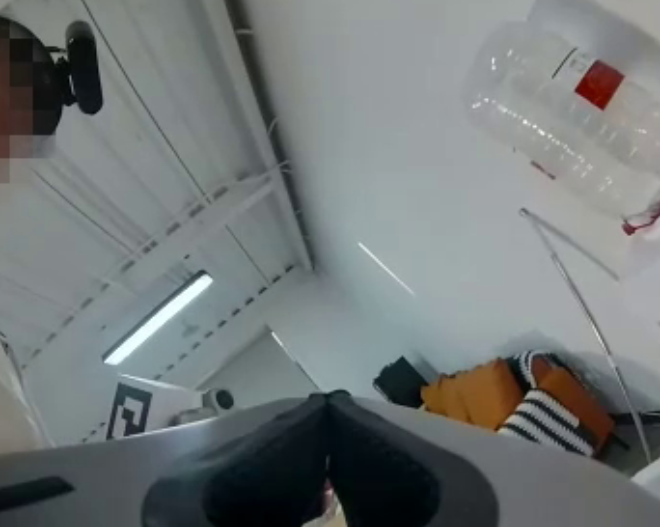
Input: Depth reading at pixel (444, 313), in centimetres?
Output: Roughly 184 centimeters.
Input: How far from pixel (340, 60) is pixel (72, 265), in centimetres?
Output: 222 centimeters or so.
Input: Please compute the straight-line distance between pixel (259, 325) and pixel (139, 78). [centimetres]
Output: Around 320 centimeters.
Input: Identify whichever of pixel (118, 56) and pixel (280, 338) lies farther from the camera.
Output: Probably pixel (280, 338).
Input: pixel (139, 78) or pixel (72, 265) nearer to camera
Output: Pixel (139, 78), by the look of it.
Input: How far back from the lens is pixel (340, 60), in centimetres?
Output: Close to 103 centimeters.
